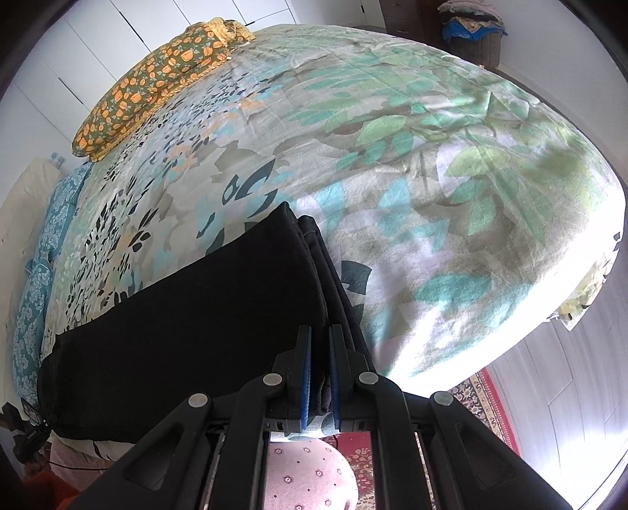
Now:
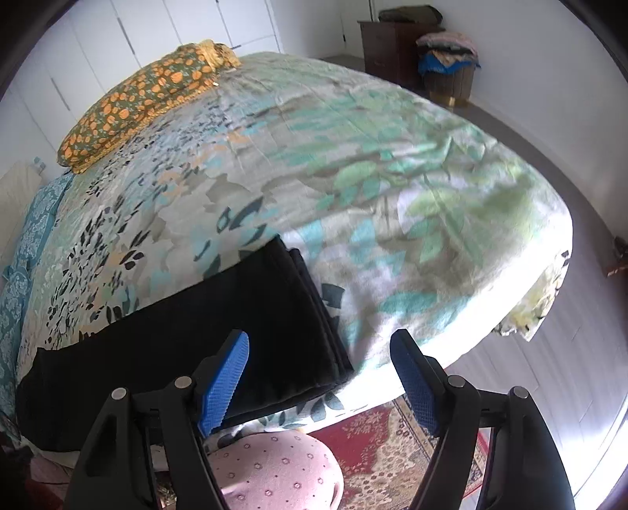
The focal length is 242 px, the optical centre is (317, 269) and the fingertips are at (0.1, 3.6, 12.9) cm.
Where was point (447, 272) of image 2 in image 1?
[503, 249]
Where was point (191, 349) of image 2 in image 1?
[195, 333]
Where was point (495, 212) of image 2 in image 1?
[551, 176]
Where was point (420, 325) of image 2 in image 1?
[469, 320]
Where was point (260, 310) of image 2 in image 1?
[261, 293]
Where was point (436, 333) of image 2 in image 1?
[488, 332]
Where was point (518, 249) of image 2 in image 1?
[582, 224]
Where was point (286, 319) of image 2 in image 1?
[292, 306]
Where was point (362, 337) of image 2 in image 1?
[391, 335]
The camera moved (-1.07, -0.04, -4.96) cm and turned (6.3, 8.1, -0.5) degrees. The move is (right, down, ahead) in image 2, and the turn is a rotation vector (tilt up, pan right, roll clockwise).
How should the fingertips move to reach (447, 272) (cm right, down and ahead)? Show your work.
Same point in image 1: (503, 249)
Lens distortion: too large to triangulate
Estimated depth ≈ 18.8 cm
Right of the camera ≈ 11.2 cm
Down from the camera ≈ 0.3 cm
From the fingertips = (right, down, depth) - fingertips = (11.2, 0.3, 18.8) - (0.1, 3.6, 12.9) = (11.1, -3.3, 5.9) cm
Between the fingers? no
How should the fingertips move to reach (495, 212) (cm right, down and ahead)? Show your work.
Same point in image 1: (551, 176)
Lens distortion: too large to triangulate
Estimated depth ≈ 20.2 cm
Right of the camera ≈ 19.0 cm
Down from the camera ≈ -6.2 cm
From the fingertips = (right, down, depth) - fingertips = (19.0, -6.2, 20.2) - (0.1, 3.6, 12.9) = (18.9, -9.8, 7.3) cm
Between the fingers? no
